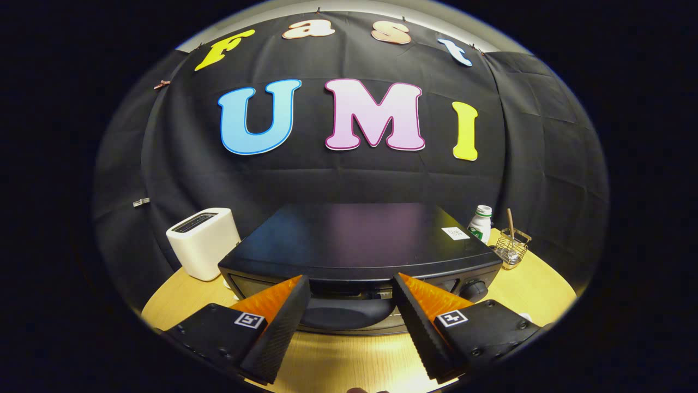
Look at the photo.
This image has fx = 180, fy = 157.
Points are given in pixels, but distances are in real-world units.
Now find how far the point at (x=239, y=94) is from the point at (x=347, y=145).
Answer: 0.489 metres.
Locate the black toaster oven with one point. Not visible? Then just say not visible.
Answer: (x=354, y=240)
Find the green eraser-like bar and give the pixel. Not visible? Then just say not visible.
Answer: not visible
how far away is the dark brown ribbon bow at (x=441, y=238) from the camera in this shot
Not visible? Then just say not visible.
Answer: not visible
